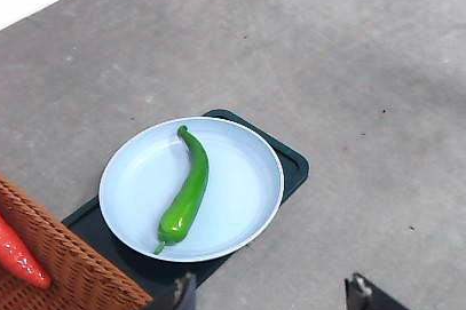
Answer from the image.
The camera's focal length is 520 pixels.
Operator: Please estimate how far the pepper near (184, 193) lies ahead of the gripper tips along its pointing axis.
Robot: 0.416 m
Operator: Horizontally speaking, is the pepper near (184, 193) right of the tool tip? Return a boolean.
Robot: false
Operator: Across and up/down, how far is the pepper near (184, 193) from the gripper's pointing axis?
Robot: left by 0.097 m and down by 0.134 m
